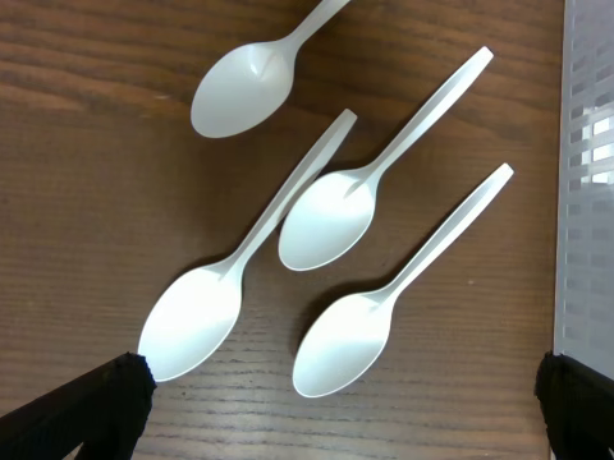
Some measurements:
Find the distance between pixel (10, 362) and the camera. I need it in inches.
8.3

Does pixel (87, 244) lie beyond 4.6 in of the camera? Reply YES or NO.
YES

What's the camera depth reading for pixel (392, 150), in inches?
8.7

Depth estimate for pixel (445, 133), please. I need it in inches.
8.9

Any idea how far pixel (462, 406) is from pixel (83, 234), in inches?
8.7

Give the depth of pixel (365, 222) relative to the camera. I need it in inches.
8.4

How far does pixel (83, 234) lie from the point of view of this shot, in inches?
8.5

